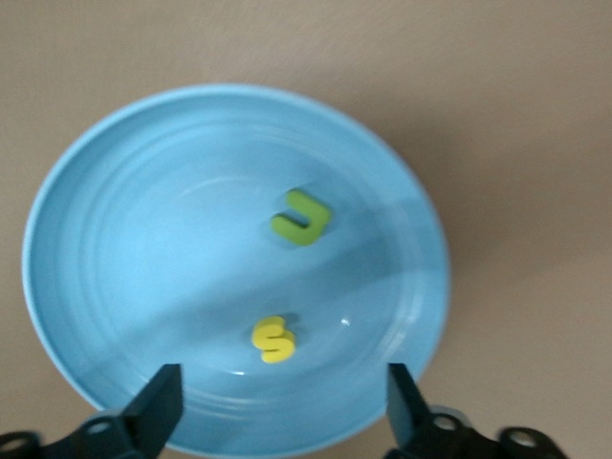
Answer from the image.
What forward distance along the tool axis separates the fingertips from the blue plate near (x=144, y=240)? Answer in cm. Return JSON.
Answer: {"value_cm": 2.5}
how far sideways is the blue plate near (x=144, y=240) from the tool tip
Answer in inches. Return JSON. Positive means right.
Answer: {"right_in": -2.8}
